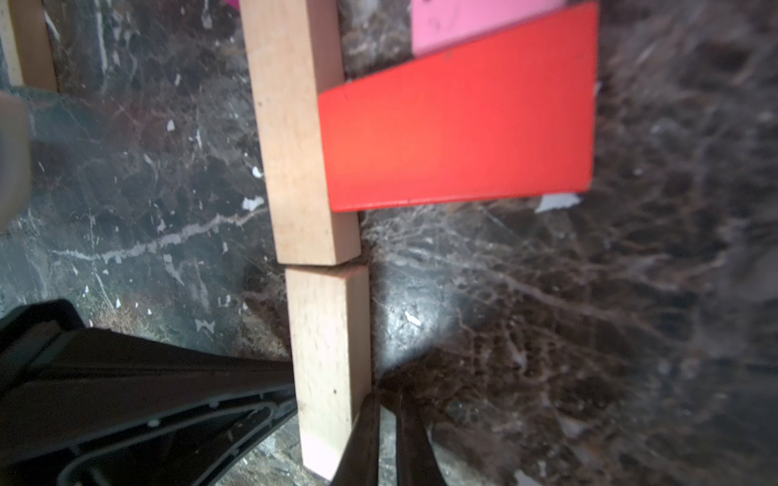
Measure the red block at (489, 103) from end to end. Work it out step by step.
True span ≈ 6.0 cm
Endpoints: (320, 118), (595, 95)
Span in pixels = sqrt((595 - 320)^2 + (118 - 95)^2) = 276 px
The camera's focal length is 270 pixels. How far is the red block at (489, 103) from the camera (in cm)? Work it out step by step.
Distance from the camera = focal length * true span / span in pixels = 270 * 6.0 / 276 = 5.9 cm
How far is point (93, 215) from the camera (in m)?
0.187
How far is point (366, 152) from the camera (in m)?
0.069
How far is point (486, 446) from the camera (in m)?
0.085
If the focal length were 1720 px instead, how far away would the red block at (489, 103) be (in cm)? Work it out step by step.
Distance from the camera = focal length * true span / span in pixels = 1720 * 6.0 / 276 = 37.4 cm
